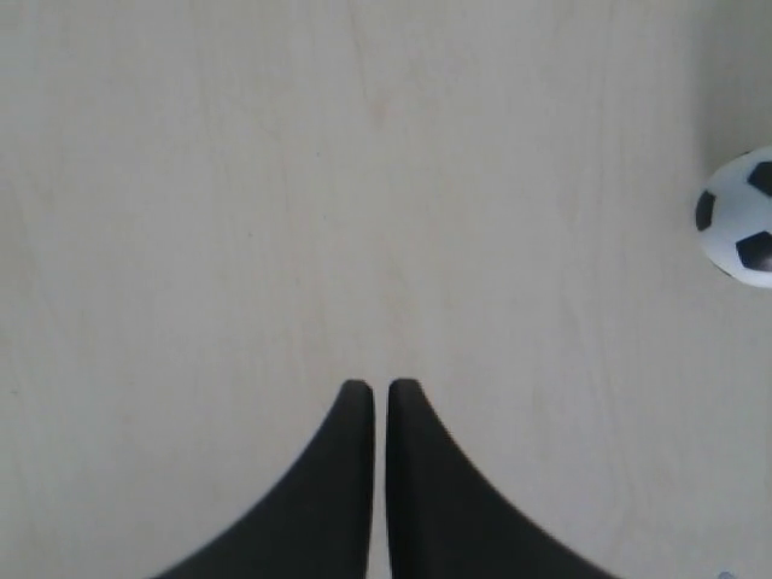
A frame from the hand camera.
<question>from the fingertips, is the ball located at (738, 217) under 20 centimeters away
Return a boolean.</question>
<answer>True</answer>
